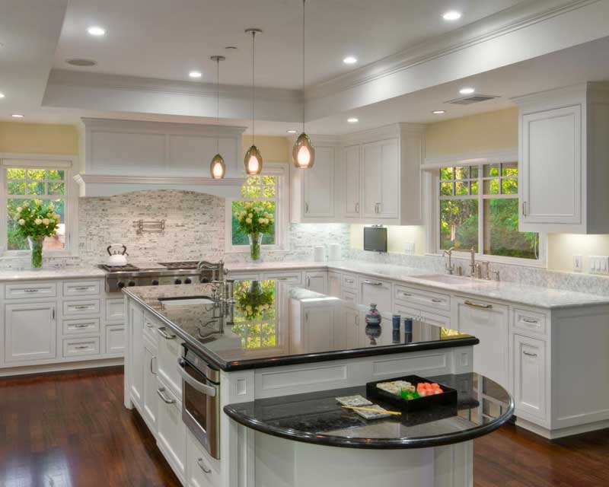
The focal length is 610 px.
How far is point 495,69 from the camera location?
390 centimetres

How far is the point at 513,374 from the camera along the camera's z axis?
4.46m

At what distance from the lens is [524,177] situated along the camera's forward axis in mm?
4652

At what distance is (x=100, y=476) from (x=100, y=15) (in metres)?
2.84

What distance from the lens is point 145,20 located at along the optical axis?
13.1 ft

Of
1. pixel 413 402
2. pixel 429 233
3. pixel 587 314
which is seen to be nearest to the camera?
pixel 413 402

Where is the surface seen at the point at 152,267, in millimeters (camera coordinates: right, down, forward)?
(-1615, 255, 6523)

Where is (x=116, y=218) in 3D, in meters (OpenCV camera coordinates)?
(-2.11, -0.28, 6.91)

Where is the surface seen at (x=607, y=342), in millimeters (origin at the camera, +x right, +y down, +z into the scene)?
(2144, 699, 4348)

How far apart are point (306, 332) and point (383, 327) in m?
0.43

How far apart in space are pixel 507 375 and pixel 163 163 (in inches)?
159

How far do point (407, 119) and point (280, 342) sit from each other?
383 cm

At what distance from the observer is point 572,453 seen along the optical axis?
4004 mm

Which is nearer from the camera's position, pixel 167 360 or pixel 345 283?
pixel 167 360

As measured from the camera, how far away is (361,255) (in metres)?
7.75

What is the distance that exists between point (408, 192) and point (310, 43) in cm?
241

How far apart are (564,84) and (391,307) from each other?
261 centimetres

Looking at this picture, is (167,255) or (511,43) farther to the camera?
(167,255)

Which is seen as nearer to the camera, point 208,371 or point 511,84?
point 208,371

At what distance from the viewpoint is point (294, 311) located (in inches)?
147

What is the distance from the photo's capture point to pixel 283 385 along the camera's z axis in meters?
2.60

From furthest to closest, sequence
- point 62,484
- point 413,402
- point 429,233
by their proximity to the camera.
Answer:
point 429,233 → point 62,484 → point 413,402

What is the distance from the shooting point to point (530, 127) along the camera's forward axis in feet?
15.0
